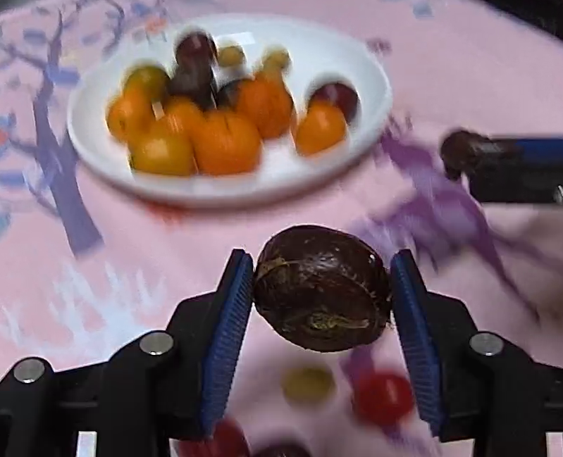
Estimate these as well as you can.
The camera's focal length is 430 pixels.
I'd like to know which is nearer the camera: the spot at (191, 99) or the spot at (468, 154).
the spot at (468, 154)
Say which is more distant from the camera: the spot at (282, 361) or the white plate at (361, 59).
the white plate at (361, 59)
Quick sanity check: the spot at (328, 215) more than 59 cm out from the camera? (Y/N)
N
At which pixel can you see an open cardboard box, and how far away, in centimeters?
I don't see an open cardboard box.
